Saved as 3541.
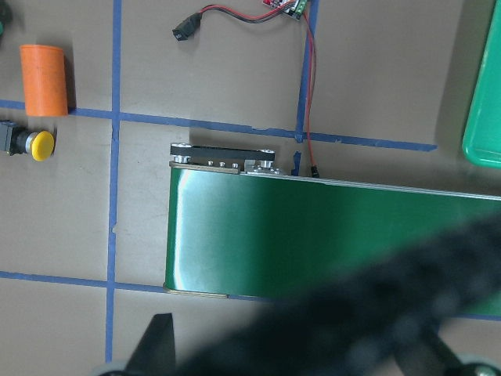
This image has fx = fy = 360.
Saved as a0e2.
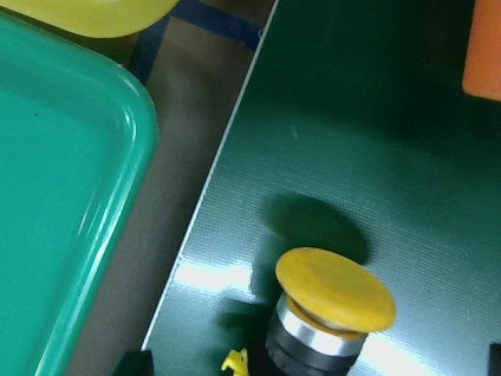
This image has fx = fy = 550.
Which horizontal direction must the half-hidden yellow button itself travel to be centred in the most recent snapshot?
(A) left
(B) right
A

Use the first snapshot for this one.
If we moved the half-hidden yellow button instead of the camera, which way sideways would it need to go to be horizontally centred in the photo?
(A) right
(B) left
A

